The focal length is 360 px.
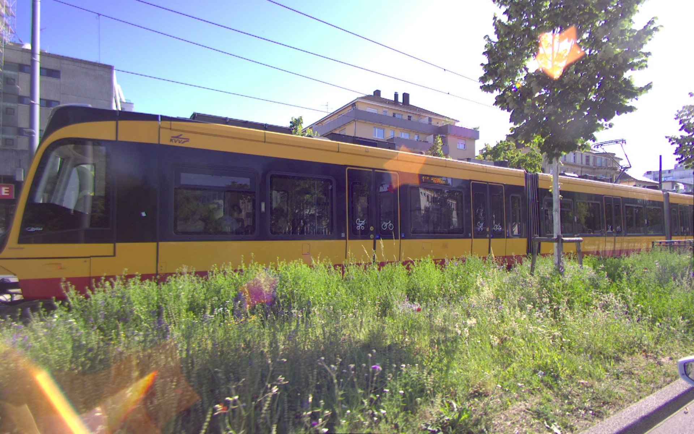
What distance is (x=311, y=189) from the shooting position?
25.0 feet

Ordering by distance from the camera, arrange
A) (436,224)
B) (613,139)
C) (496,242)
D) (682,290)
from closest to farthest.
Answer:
(682,290) < (436,224) < (496,242) < (613,139)

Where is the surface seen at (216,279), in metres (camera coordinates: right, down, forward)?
(-2.23, 0.96, 5.95)

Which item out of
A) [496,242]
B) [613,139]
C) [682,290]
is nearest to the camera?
[682,290]

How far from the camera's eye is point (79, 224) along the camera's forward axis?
5.36 metres

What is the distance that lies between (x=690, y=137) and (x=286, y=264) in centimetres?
1348

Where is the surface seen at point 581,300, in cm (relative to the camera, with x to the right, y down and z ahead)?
(367, 124, 565)

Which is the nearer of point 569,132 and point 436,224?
point 569,132

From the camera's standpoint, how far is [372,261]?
8.22 m

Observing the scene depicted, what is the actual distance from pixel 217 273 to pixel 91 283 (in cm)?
182

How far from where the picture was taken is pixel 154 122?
6030mm

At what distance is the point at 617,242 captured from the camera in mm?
14840

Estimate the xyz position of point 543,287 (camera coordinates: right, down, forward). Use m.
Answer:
(3.03, 1.02, 5.57)

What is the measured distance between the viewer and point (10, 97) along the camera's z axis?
17.0 feet

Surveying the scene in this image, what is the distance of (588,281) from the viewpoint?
5959 mm

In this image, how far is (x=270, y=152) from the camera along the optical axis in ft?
23.1

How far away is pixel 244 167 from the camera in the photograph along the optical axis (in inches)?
265

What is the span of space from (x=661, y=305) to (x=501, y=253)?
5.78 metres

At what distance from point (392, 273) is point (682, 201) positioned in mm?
25803

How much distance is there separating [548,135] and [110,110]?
7.30 m

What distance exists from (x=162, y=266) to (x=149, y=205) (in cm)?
103

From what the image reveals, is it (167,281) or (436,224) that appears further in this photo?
(436,224)

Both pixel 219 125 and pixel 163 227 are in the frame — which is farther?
pixel 219 125
